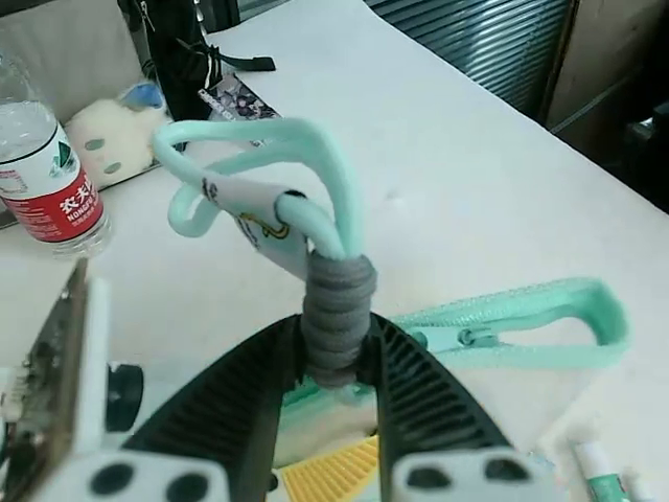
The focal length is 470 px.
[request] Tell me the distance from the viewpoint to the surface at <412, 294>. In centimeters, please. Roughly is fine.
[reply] 40 centimeters
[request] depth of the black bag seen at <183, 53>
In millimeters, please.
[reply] 454 millimeters
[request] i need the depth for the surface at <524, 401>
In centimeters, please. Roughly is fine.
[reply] 36 centimeters
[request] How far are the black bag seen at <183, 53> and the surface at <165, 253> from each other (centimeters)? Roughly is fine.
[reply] 20 centimeters
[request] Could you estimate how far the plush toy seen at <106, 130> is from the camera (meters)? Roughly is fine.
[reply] 0.43 meters
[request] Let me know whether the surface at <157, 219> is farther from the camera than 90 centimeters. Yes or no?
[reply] No
